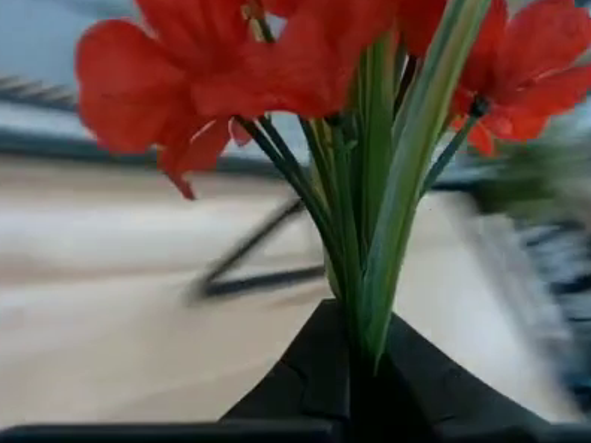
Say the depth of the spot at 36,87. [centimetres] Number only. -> 40.4
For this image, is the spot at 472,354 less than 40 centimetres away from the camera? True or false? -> false
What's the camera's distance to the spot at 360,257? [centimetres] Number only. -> 9.2
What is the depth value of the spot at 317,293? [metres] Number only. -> 0.488
